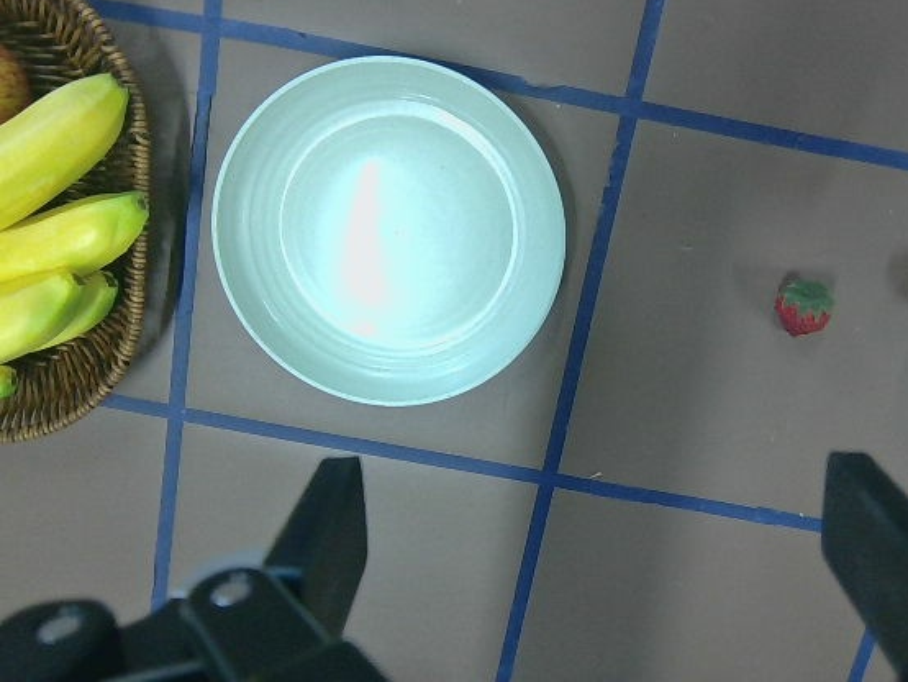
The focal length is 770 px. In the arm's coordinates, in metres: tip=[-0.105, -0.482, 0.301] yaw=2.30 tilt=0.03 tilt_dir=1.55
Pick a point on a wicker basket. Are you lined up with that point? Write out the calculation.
Wicker basket: pixel (59, 38)
Spot straight below the gripper: (559, 244)
Error right in the image ≈ -0.269 m
Error up in the image ≈ 0.117 m
Image right, in the arm's axes = (cos(yaw), sin(yaw)) = (cos(2.30), sin(2.30)) = (-0.666, 0.746)
Image up, in the arm's axes = (-sin(yaw), cos(yaw)) = (-0.746, -0.666)
Move = error right × image right + error up × image up = -0.269 × (-0.666, 0.746) + 0.117 × (-0.746, -0.666) = (0.092, -0.279) m
Goal = tip + move = (-0.105, -0.482) + (0.092, -0.279) = (-0.013, -0.761) m
Length of the move = √(0.092² + (-0.279)²) = 0.294 m
Lined up (within 0.02 m)? 0.294 ≥ 0.02, so no
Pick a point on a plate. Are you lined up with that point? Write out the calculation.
Plate: pixel (387, 213)
Spot straight below the gripper: (559, 244)
Error right in the image ≈ -0.099 m
Error up in the image ≈ 0.017 m
Image right, in the arm's axes = (cos(yaw), sin(yaw)) = (cos(2.30), sin(2.30)) = (-0.666, 0.746)
Image up, in the arm's axes = (-sin(yaw), cos(yaw)) = (-0.746, -0.666)
Move = error right × image right + error up × image up = -0.099 × (-0.666, 0.746) + 0.017 × (-0.746, -0.666) = (0.053, -0.085) m
Goal = tip + move = (-0.105, -0.482) + (0.053, -0.085) = (-0.052, -0.567) m
Length of the move = √(0.053² + (-0.085)²) = 0.100 m
Lined up (within 0.02 m)? 0.100 ≥ 0.02, so no
